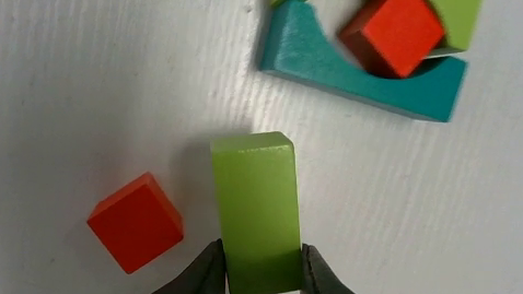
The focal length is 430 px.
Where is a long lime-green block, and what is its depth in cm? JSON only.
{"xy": [254, 163], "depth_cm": 12.7}
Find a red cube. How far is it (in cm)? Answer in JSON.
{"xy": [137, 223], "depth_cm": 14.8}
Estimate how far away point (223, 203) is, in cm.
12.9
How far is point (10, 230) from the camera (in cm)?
16.2
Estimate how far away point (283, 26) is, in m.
0.145
